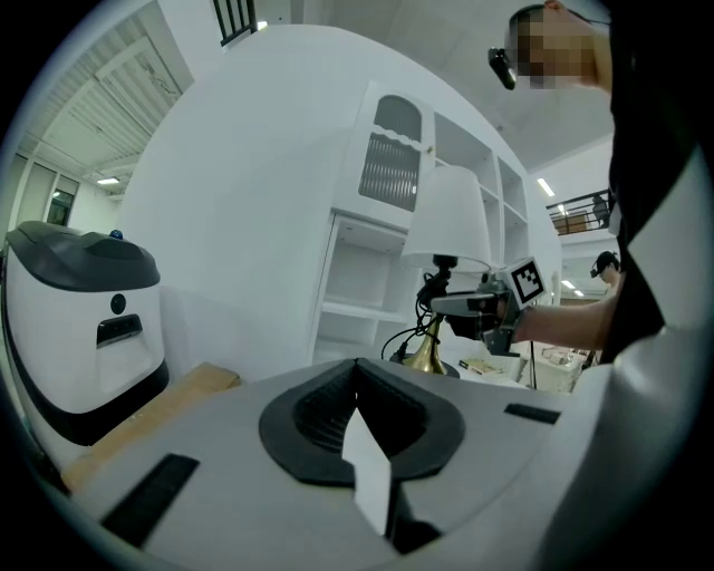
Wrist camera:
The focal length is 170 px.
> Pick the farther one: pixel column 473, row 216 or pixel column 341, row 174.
pixel column 341, row 174
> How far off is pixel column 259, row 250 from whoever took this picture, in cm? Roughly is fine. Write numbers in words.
fifty-nine centimetres
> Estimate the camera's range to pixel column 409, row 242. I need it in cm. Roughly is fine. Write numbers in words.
twenty-five centimetres
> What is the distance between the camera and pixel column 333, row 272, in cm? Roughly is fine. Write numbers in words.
sixty-six centimetres
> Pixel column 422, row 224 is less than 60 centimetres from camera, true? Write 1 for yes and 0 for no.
1
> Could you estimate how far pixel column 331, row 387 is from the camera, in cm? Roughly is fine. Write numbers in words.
eight centimetres
